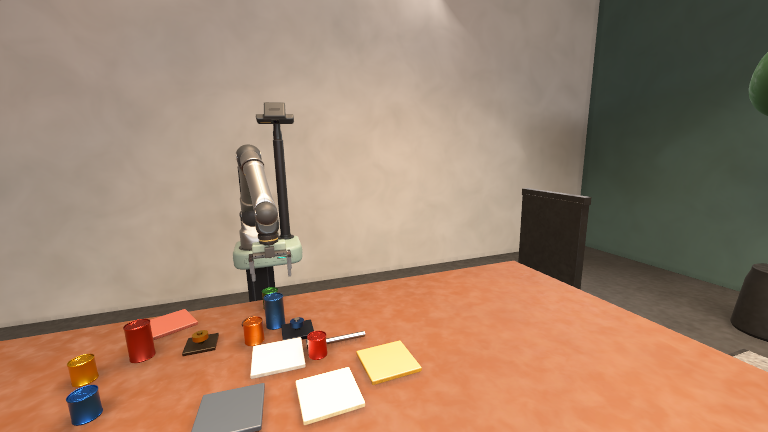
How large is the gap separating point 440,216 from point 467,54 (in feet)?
5.59

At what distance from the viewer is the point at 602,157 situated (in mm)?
3989

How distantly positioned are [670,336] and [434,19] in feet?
10.66

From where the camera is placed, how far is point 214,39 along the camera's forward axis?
8.777ft

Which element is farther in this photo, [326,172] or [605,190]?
[605,190]

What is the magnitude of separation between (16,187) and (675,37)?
18.840 ft

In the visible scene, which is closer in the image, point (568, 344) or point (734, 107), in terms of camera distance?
point (568, 344)

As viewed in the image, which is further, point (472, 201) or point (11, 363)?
point (472, 201)

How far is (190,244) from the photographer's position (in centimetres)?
288.8

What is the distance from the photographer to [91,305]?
8.938ft

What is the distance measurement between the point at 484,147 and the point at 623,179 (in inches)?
64.55

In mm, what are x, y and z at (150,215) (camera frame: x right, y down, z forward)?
(-1929, -4, 2748)

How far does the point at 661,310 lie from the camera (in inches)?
102.89

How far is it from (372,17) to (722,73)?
122.46 inches

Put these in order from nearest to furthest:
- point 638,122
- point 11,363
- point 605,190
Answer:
point 11,363, point 638,122, point 605,190

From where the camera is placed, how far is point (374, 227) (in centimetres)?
343.4

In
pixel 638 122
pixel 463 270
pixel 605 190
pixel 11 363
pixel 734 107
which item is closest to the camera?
pixel 11 363

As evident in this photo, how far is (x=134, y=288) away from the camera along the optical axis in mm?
2806

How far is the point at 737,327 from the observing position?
2.32 m

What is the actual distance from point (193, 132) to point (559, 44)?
3.92 metres

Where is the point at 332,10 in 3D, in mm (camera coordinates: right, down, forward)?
(-453, -1808, 2928)

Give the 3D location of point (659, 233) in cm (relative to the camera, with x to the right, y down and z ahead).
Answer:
(287.6, 18.3, 347.4)

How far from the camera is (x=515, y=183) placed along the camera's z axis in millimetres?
3932
